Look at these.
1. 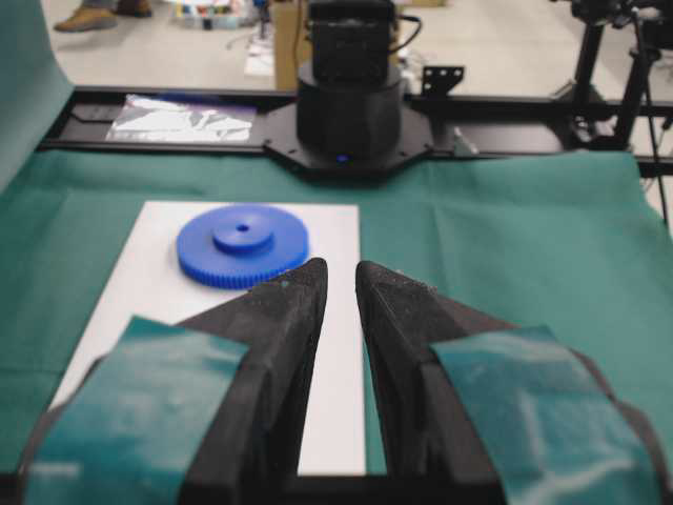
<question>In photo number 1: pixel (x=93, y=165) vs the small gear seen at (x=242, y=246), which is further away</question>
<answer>Pixel (x=93, y=165)</answer>
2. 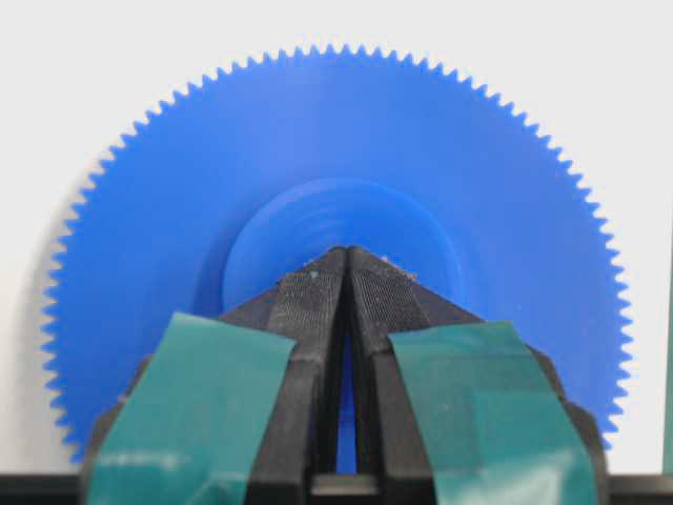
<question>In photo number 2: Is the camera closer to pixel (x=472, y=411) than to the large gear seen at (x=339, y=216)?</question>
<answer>Yep</answer>
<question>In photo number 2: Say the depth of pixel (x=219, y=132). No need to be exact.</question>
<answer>~16cm</answer>
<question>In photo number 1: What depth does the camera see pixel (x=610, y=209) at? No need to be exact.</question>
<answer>~62cm</answer>
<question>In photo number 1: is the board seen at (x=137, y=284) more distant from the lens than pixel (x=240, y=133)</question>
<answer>Nope</answer>
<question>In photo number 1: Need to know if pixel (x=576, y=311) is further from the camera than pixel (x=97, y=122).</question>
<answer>Nope</answer>
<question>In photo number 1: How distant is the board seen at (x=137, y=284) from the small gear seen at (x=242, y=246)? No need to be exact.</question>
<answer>~9cm</answer>
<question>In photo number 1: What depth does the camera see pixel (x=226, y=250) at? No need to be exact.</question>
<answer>~53cm</answer>
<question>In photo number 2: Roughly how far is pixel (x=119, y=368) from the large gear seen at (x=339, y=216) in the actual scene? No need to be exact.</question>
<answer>~6cm</answer>
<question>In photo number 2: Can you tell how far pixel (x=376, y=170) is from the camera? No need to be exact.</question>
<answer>~16cm</answer>
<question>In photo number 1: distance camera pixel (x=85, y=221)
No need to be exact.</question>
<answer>~60cm</answer>
